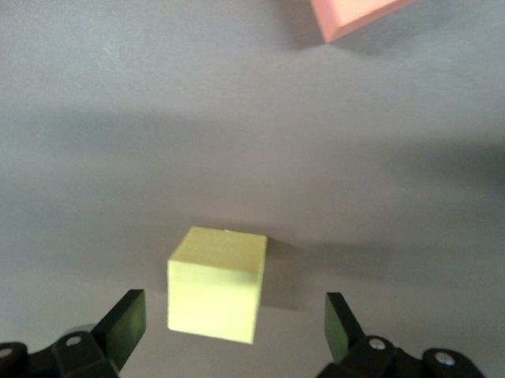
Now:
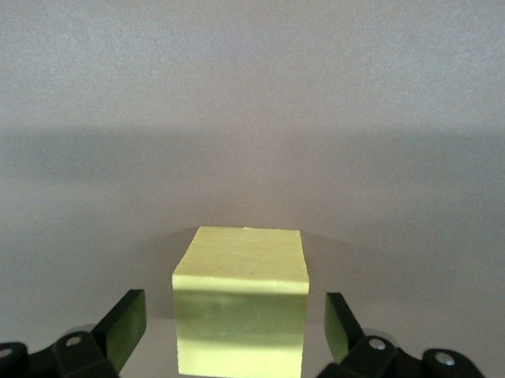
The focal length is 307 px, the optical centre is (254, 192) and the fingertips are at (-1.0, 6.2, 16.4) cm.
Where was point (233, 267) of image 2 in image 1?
[211, 259]
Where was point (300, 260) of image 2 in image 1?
[260, 258]
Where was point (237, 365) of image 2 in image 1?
[208, 326]
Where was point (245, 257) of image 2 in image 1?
[221, 253]
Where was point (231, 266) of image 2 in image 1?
[210, 258]
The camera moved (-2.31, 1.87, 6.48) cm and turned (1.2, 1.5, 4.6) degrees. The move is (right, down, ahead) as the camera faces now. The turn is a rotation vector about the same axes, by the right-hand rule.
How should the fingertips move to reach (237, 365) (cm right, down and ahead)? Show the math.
Match in image 1: (208, 326)
Lens distortion: small
Corrected for the turn = (208, 326) rotated by (-1.2, -1.5, -4.6) degrees = (211, 338)
Shift in y = 338 - 365 = -27 px
Pixels from centre = 338 - 192 = 146 px
Depth = (focal length * move down - pixels from centre * move ahead) / shift = (307 * 1.87 - 146 * 6.48) / (-27) = (574.09 - 946.08) / (-27) = -371.99 / (-27) = 13.8 cm
Right of the camera = (x - centre x) * depth / focal length = (237 - 254) * 13.8 / 307 = -0.8 cm
Down from the camera = (y - centre y) * depth / focal length = (365 - 192) * 13.8 / 307 = 7.8 cm
Offset = (right, down, depth) - fingertips = (-0.8, 7.8, 13.8) - (-1.0, 6.2, 16.4) = (0.2, 1.6, -2.6) cm
Would closing now pinch that exact spot? maybe
